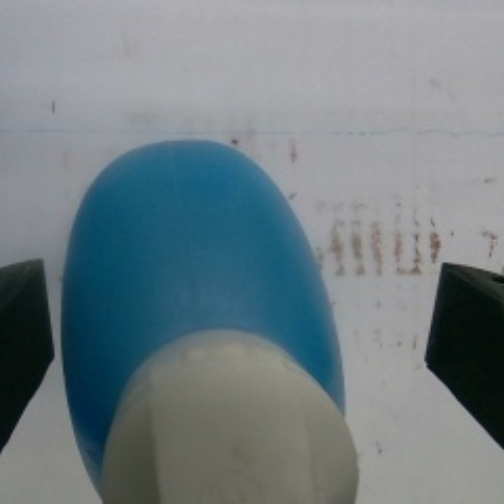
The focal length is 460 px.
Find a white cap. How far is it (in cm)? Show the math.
Position in the image: (232, 435)
Edges: (116, 416), (343, 416)
Apparent size = 343 - 116 = 227 px
Actual size ≈ 2.5 cm
Distance = focal length * actual size / apparent size = 460 * 2.5 / 227 = 5.1 cm
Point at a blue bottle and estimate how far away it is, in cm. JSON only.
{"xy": [204, 360], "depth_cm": 5.9}
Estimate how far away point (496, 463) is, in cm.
26.8
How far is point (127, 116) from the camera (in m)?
0.234
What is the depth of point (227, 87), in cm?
23.6
